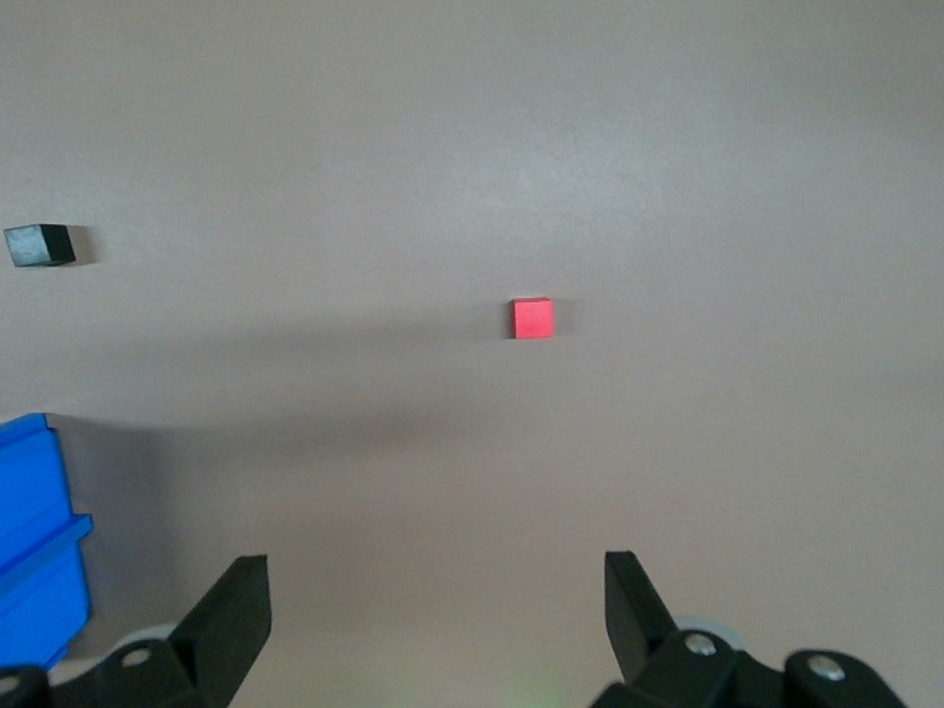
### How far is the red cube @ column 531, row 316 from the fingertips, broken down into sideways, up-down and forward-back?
The fingertips need to go 68mm right, 53mm up and 388mm forward.

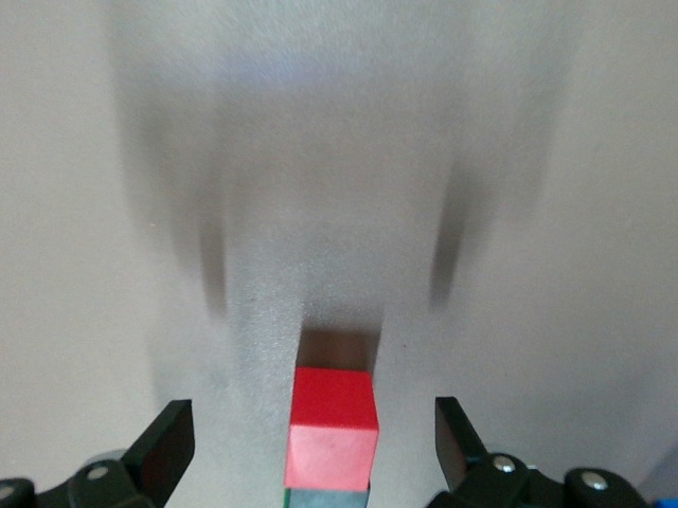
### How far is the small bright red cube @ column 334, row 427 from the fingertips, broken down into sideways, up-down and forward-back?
The fingertips need to go 8mm right, 5mm down and 7mm back.

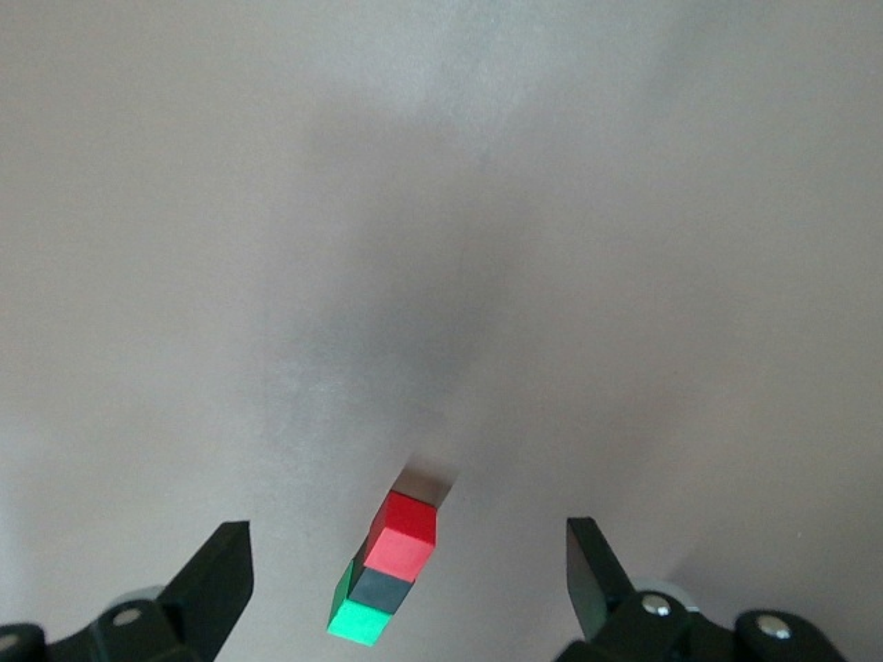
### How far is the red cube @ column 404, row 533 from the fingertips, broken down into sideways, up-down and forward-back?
The fingertips need to go 12mm left, 84mm down and 159mm forward.

